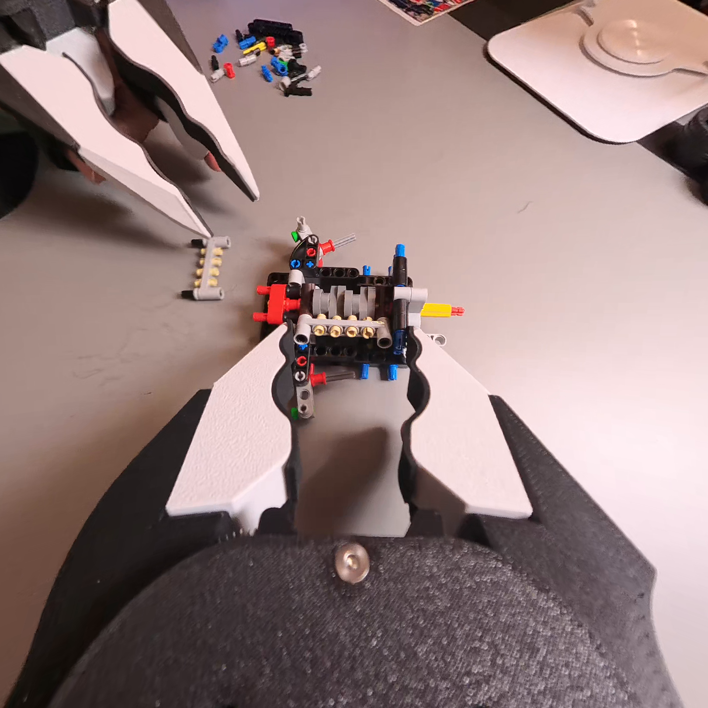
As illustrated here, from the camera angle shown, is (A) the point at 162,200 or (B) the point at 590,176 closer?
(A) the point at 162,200

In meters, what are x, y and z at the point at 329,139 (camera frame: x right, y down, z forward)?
(-0.020, -0.174, 0.241)

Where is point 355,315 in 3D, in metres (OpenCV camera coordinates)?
(0.001, -0.021, 0.158)

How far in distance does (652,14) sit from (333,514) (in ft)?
1.74

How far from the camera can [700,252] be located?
202 mm

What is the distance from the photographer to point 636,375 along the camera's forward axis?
172 millimetres

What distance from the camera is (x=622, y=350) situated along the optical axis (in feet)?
0.58

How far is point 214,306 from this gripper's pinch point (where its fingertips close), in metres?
0.10

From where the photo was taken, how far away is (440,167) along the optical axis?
23.0 cm

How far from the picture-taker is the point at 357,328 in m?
0.15

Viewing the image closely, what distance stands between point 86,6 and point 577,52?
0.38 metres

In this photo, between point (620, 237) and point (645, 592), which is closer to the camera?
point (645, 592)

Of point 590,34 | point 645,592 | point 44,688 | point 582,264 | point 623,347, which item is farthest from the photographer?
point 590,34

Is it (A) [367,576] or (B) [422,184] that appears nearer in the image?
(A) [367,576]

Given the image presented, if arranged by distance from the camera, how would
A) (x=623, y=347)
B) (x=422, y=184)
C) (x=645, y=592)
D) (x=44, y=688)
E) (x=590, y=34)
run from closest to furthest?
(x=44, y=688)
(x=645, y=592)
(x=623, y=347)
(x=422, y=184)
(x=590, y=34)

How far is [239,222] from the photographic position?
212 millimetres

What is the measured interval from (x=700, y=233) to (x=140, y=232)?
1.287ft

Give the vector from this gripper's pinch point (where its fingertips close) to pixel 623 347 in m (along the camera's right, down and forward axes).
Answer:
(0.162, 0.010, 0.026)

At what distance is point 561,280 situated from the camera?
19.5 centimetres

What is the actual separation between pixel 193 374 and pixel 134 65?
0.16m

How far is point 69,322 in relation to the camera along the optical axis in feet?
0.60

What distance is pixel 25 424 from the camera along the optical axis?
163 mm

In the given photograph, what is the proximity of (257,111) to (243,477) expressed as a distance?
0.30m

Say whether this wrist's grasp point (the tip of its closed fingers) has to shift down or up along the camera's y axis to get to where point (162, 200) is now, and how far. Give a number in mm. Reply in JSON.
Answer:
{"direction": "up", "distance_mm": 70}

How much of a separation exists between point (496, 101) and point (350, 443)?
1.018 feet

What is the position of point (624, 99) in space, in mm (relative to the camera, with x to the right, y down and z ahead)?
(229, -215, 251)

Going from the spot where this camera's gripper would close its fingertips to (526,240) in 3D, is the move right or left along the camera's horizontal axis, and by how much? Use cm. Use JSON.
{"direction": "right", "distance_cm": 11.9}
